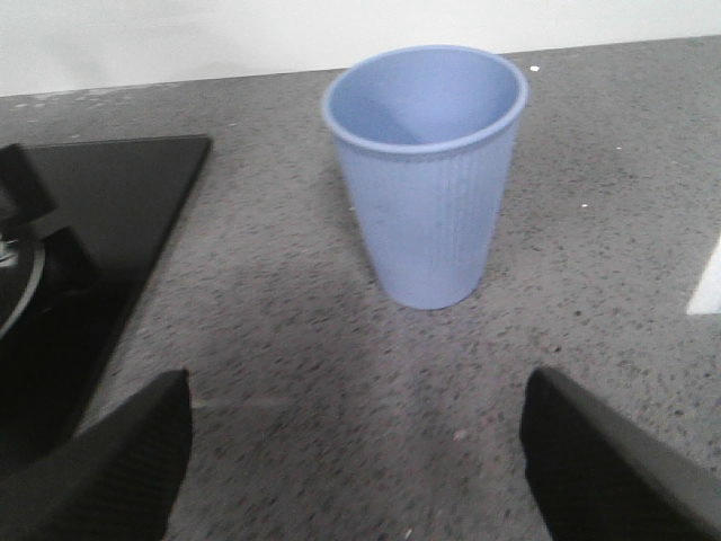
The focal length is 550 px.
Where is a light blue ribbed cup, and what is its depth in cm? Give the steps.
Pixel: (421, 118)
Edges: (379, 280), (438, 45)
Size in pixels = sqrt((438 - 379)**2 + (280 - 45)**2) = 242 px
Physical size ~ 11.1 cm
Depth = focal length * physical size / size in pixels = 550 * 11.1 / 242 = 25.2 cm
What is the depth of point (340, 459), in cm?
22.9
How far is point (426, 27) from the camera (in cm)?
43.9
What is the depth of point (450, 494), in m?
0.214
